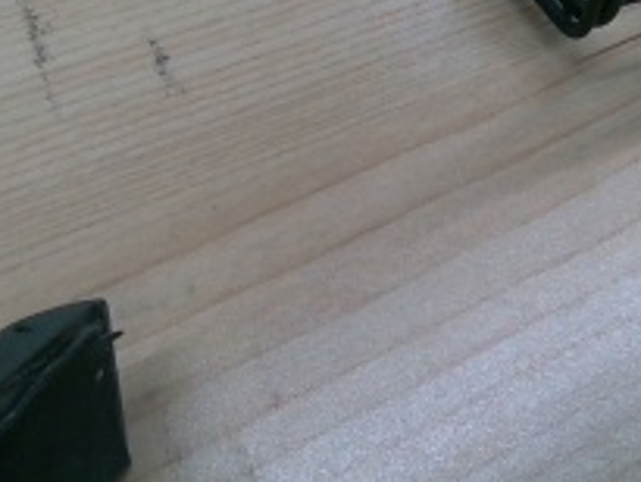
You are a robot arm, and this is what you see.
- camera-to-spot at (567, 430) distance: 9.5 centimetres
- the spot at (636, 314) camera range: 10.3 centimetres
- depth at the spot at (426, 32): 13.6 centimetres
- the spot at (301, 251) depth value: 11.3 centimetres
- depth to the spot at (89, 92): 13.4 centimetres
